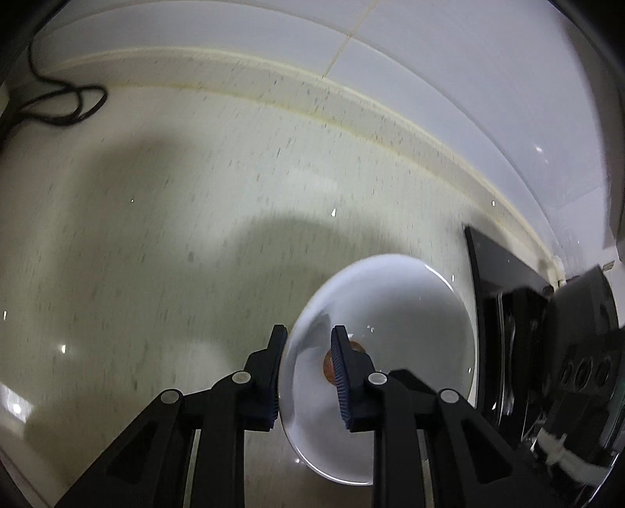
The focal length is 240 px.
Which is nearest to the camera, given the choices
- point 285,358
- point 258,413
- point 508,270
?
point 258,413

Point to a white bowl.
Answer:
(391, 309)

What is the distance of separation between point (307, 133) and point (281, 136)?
2.6 cm

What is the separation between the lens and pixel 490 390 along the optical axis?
16.9cm

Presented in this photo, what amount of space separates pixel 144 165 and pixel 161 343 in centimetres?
10.5

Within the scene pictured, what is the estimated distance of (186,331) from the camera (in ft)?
0.326

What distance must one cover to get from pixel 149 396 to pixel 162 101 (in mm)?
202

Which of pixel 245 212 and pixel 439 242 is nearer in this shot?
pixel 245 212

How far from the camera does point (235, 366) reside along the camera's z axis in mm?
104

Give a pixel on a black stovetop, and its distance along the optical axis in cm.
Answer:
[496,297], 21.0 cm

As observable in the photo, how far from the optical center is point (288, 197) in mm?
146

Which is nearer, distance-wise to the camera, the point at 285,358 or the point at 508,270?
the point at 285,358

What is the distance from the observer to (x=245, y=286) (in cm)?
11.8

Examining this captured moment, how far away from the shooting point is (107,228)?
0.094 m

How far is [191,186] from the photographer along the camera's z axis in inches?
4.77

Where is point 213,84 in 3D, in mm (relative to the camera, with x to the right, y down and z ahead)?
(-82, -156, 149)

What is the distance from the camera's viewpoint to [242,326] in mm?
111

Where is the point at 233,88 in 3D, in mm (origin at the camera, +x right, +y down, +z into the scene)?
(-65, -153, 157)

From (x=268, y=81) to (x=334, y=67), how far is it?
57 mm
